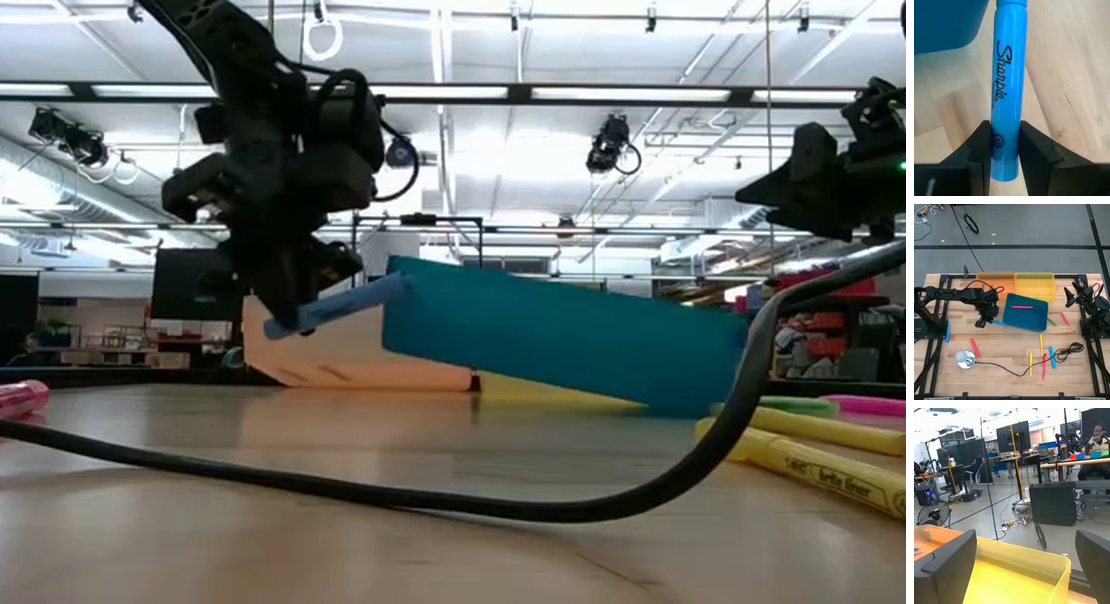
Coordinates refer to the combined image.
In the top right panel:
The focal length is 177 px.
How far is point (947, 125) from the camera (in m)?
0.157
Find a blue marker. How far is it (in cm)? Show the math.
Pixel: (1005, 93)
Edge pixels: (991, 89), (1022, 91)
Size in pixels = sqrt((1022 - 991)**2 + (91 - 89)**2) = 31 px
Physical size ~ 1.5 cm
Distance from the camera = focal length * physical size / size in pixels = 177 * 1.5 / 31 = 8.6 cm
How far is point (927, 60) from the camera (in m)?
0.158
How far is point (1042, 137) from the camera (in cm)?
8.1
